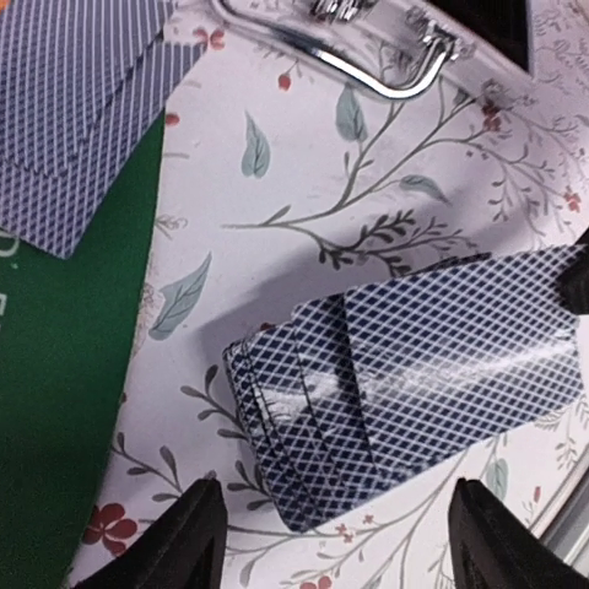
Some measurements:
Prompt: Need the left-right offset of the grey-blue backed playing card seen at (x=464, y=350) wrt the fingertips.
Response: Probably 3.9 cm right.

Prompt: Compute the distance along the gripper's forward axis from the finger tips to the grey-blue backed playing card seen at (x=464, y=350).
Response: Estimated 4.2 cm.

